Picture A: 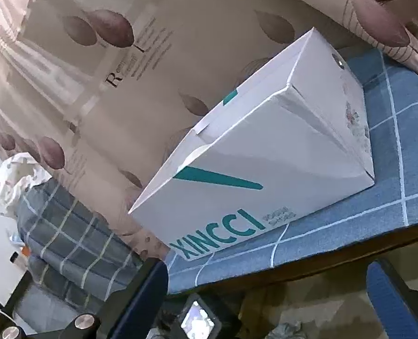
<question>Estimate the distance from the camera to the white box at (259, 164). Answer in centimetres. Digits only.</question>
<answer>24.2</answer>
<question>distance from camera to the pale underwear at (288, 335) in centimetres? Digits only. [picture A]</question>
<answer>39.4</answer>
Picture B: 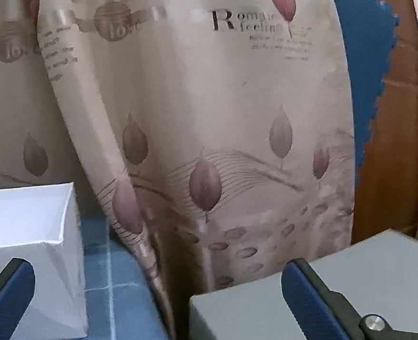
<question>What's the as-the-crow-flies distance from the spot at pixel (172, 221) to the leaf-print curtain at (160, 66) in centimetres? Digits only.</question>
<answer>29.1</answer>
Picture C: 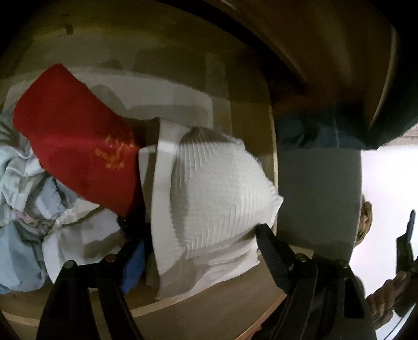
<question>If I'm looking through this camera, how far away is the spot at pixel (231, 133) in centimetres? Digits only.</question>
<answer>22.0</answer>
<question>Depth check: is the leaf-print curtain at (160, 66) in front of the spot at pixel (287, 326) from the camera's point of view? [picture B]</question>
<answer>No</answer>
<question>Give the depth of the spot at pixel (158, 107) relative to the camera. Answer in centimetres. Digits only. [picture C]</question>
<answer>15.3</answer>
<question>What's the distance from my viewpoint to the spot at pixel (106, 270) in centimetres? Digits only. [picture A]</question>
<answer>107.0</answer>
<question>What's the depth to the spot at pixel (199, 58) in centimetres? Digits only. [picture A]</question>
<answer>59.8</answer>
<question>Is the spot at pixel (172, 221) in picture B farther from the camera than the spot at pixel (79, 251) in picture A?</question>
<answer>No</answer>
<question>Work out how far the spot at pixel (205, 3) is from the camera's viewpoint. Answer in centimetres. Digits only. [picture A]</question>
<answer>49.1</answer>
